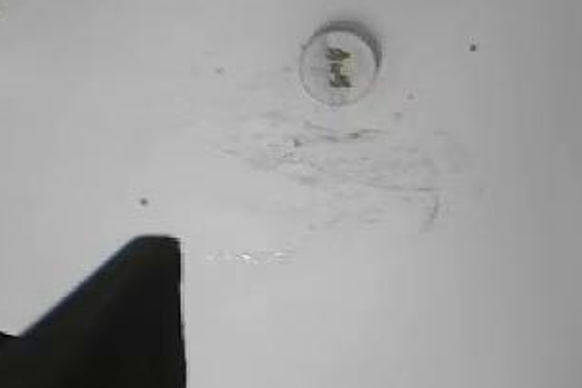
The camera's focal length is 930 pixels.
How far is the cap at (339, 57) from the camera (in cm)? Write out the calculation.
Actual size ≈ 3.2 cm
Endpoints: (339, 21), (339, 105)
Size in pixels = 105 − 21 = 84 px
Depth = focal length × actual size ÷ size in pixels = 930 × 3.2 ÷ 84 = 35.4 cm
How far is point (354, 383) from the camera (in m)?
0.375
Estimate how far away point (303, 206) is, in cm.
36.7
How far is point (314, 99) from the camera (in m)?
0.362
